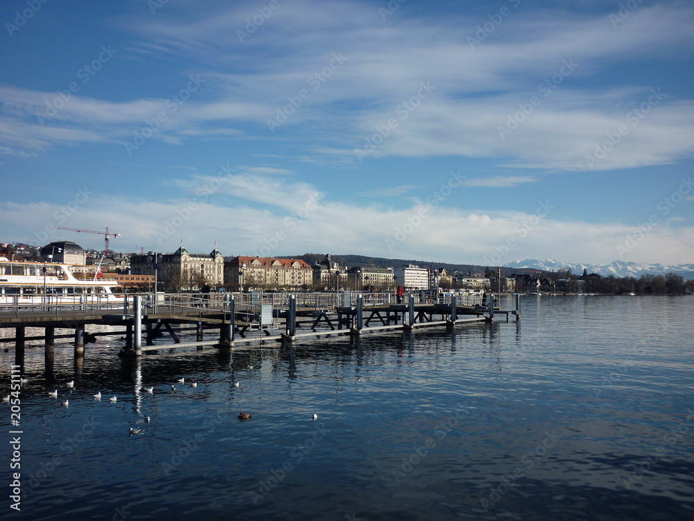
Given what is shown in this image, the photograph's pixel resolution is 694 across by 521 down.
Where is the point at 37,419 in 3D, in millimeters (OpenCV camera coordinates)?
(-10592, 5421, 18766)

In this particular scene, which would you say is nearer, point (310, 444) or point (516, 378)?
point (310, 444)

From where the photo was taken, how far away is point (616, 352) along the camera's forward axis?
125ft

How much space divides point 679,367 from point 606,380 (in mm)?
7405

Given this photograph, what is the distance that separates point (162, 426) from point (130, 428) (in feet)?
3.29

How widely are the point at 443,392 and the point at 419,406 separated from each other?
315cm

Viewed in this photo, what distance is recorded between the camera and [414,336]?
2047 inches

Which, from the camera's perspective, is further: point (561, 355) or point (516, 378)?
point (561, 355)

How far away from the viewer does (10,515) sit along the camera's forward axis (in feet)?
37.4

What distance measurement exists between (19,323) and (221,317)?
47.3ft

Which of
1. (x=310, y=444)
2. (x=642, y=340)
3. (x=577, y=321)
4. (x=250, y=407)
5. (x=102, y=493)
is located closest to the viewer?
(x=102, y=493)

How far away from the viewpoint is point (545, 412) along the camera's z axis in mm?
20156

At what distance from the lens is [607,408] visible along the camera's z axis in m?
21.0

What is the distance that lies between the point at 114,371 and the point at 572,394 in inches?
884

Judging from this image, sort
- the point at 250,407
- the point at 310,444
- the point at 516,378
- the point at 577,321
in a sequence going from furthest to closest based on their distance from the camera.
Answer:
the point at 577,321, the point at 516,378, the point at 250,407, the point at 310,444

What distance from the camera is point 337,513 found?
1177cm

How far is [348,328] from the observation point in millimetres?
55906

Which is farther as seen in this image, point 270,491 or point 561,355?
point 561,355

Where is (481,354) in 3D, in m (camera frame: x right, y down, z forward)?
(9.34, 6.51, 38.00)

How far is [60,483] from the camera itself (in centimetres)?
1320

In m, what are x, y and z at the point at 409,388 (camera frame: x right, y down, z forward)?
(2.82, 5.82, 24.95)

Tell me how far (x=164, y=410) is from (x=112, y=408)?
2.10 metres

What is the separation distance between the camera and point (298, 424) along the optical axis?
18.4 m
